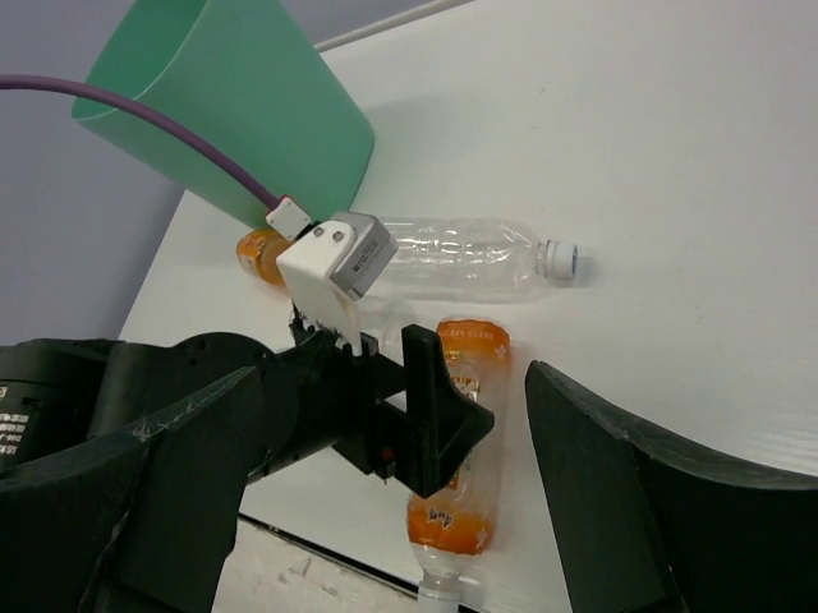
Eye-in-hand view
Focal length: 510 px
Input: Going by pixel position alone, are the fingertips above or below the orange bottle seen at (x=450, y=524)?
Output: Above
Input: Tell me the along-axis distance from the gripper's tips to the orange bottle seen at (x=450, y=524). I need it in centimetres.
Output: 3.1cm
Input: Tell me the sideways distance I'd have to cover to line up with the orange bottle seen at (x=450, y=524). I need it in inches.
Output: Right 1.3in
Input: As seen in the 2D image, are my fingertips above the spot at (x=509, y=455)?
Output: Yes
